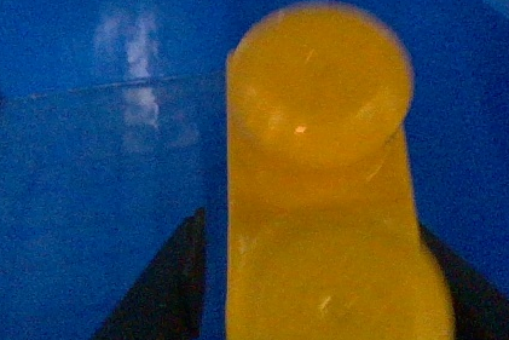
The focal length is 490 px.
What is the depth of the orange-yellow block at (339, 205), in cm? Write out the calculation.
Real size ≈ 3.0 cm
Edges: (229, 205), (414, 205)
Size in the image = 414 - 229 = 185 px
Distance from the camera = focal length · real size / size in the image = 490 · 3.0 / 185 = 7.9 cm
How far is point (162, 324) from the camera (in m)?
0.07
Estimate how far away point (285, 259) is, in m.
0.07
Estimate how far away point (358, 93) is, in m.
0.07
